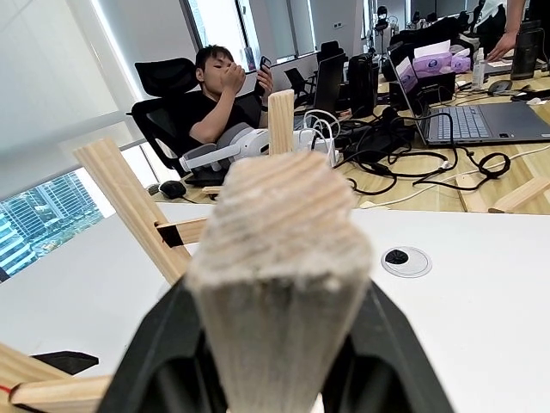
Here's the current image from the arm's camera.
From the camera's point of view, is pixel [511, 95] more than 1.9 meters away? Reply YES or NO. NO
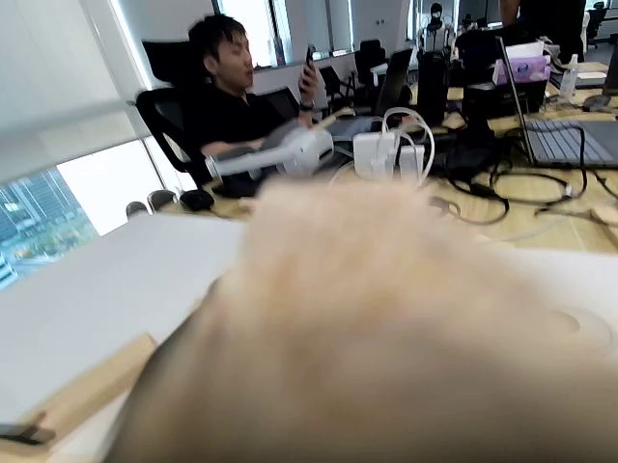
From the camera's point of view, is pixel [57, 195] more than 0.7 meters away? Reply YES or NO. YES
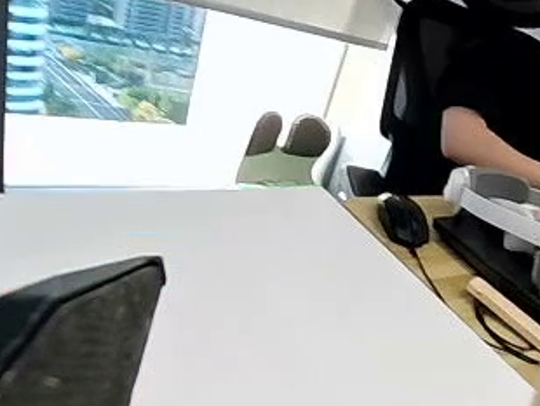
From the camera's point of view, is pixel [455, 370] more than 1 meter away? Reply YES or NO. NO
